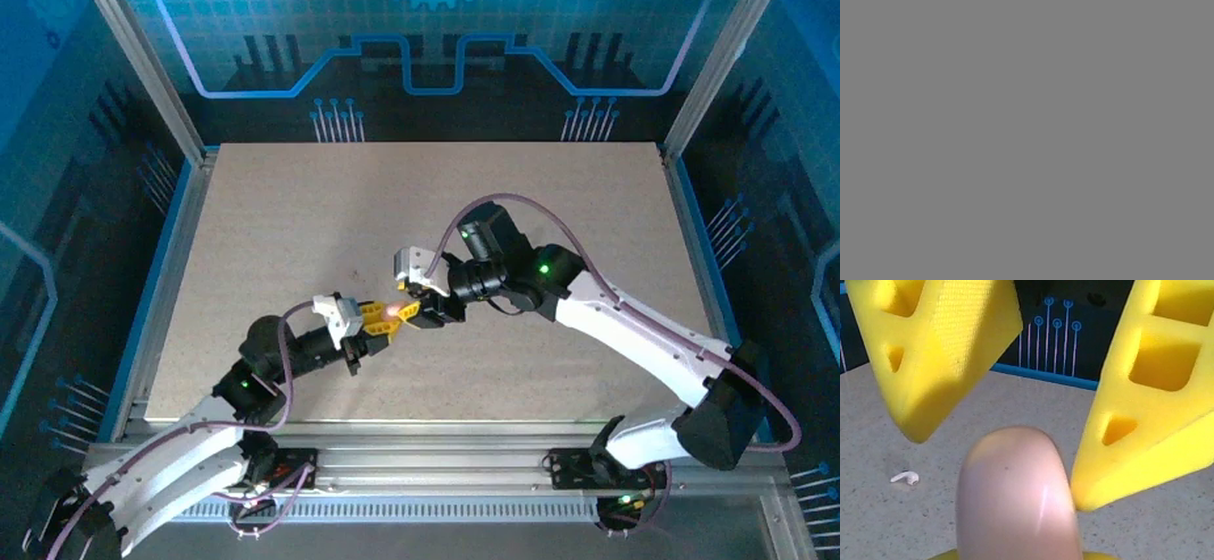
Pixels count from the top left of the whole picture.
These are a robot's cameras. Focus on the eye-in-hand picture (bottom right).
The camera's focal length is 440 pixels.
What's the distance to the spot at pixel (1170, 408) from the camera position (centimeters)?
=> 7.5 cm
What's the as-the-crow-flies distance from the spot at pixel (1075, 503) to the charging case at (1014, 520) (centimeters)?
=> 2.0 cm
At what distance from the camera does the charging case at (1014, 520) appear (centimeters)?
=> 6.5 cm
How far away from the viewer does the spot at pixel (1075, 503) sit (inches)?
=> 3.2 in
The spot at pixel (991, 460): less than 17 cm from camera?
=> yep
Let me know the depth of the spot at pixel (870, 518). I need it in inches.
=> 17.8 in
